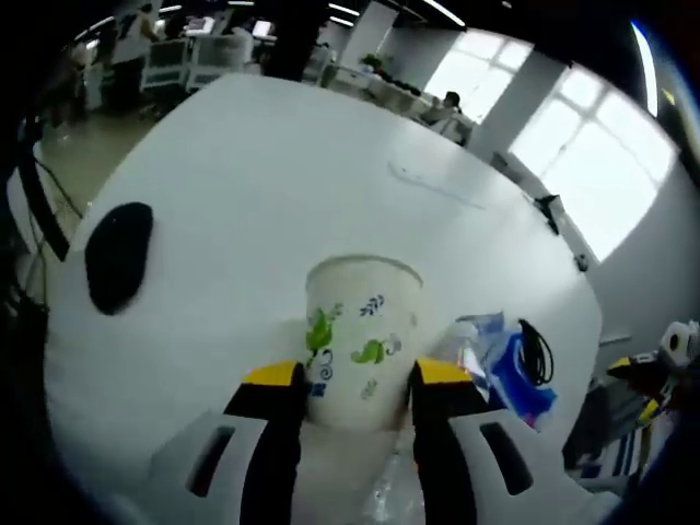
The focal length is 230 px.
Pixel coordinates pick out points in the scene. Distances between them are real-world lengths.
What's the distance between point (236, 191) and point (481, 248)? A rough figure will do.
=> I get 41 centimeters.
What's the distance between point (244, 327) and point (356, 170)? A rough figure will do.
=> I get 30 centimeters.
What's the distance between point (389, 153) and point (303, 97)? A rough figure will do.
=> I get 33 centimeters.
How do point (481, 248) and point (236, 191) compare, which is closer to the camera?
=> Point (236, 191) is nearer.
Please report the distance between the lens and point (244, 327). A rough figure will do.
=> 16 centimeters, roughly.
